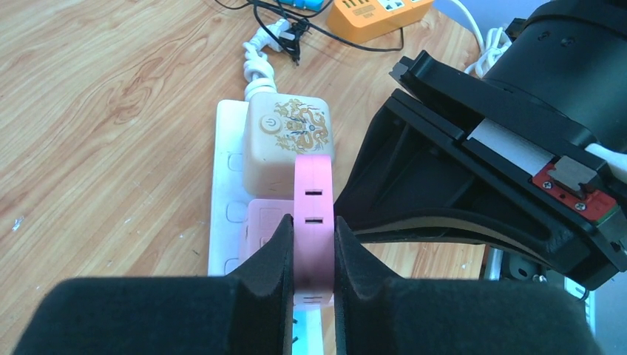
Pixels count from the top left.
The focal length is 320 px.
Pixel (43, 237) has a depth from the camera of 22 centimetres.
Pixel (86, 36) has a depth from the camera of 29 centimetres.
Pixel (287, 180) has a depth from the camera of 22 centimetres.
